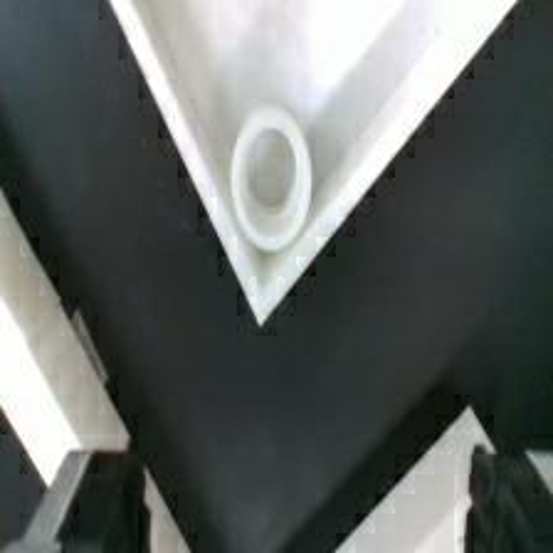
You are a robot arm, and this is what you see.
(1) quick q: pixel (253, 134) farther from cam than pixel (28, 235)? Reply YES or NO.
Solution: NO
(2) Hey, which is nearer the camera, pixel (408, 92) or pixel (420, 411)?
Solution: pixel (408, 92)
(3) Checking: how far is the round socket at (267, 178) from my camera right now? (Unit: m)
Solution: 0.183
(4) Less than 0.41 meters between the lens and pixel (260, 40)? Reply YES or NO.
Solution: YES
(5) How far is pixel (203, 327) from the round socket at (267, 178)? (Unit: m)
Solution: 0.054
